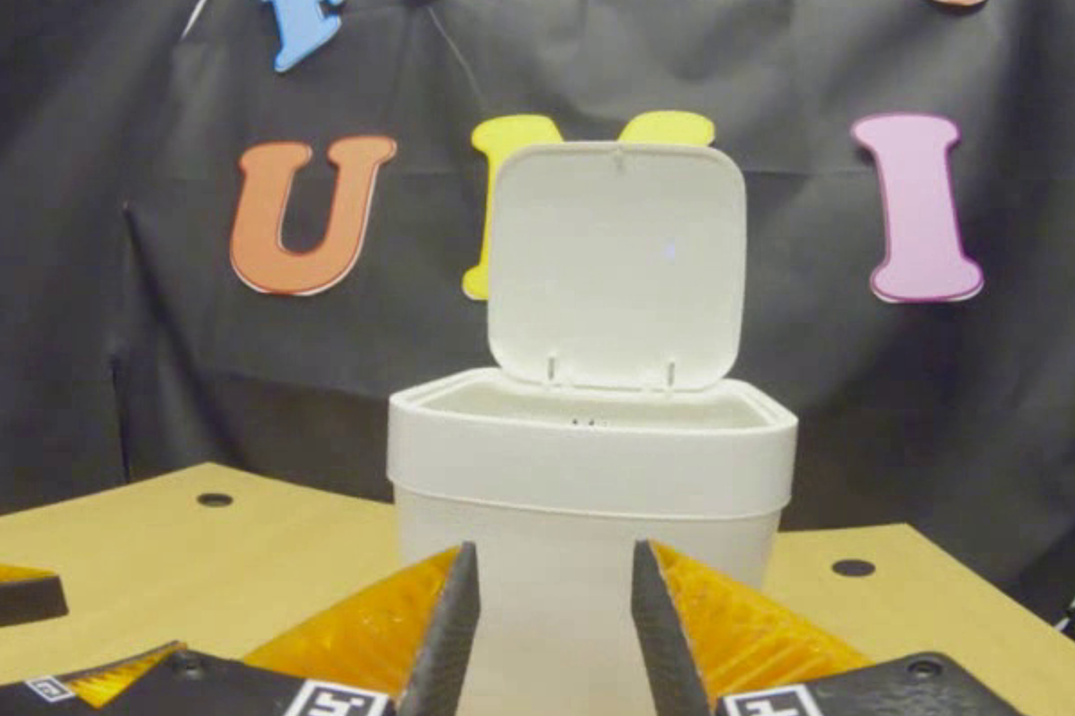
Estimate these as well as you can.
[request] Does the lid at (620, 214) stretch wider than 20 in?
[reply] No
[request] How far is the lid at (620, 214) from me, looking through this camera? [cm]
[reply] 41.1 cm
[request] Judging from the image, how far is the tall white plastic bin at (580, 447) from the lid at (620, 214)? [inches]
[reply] 9.0 in
